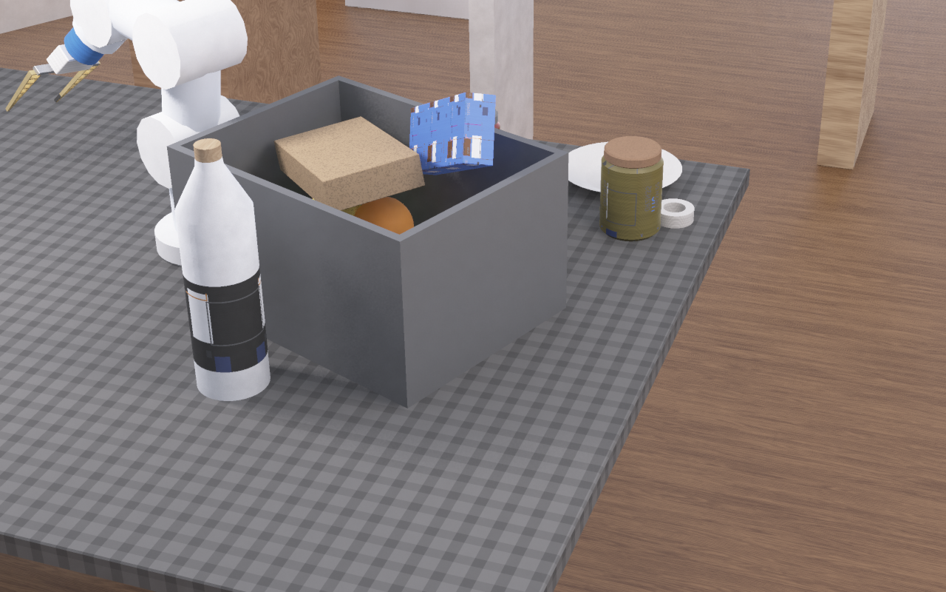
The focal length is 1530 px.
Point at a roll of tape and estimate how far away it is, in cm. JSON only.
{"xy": [676, 213], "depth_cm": 216.1}
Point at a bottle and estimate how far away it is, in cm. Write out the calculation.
Pixel: (222, 280)
Endpoints: (205, 139), (238, 400)
Apparent span = sqrt((238 - 205)**2 + (400 - 139)**2) = 263 px
True span ~ 31.8 cm
Distance = focal length * true span / apparent span = 1530 * 31.8 / 263 = 185.0 cm
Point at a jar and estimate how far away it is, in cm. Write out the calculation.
Pixel: (631, 188)
Endpoints: (630, 241), (633, 136)
Apparent span = sqrt((633 - 630)**2 + (241 - 136)**2) = 105 px
True span ~ 14.4 cm
Distance = focal length * true span / apparent span = 1530 * 14.4 / 105 = 209.8 cm
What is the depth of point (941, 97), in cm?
416.8
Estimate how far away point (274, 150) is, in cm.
203.1
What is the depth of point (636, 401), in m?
1.790
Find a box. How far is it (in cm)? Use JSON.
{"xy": [349, 163], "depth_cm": 185.6}
